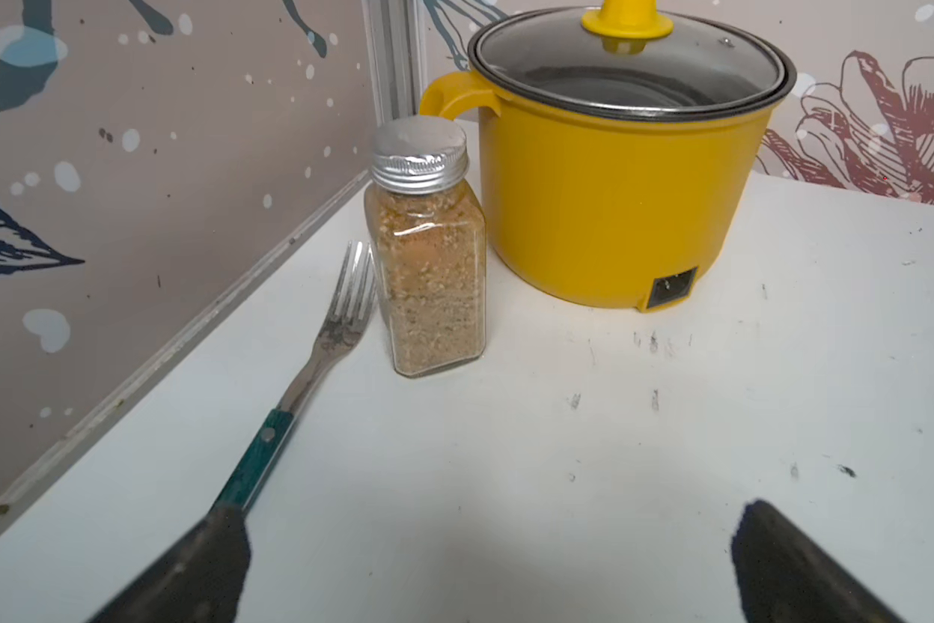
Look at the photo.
Question: Along the gripper's forward direction, how far do the fingertips have left to the yellow pot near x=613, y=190?
Answer: 165 millimetres

Question: Where is the yellow pot left-right relative to the gripper fingers, and how far?
Answer: 60 millimetres right

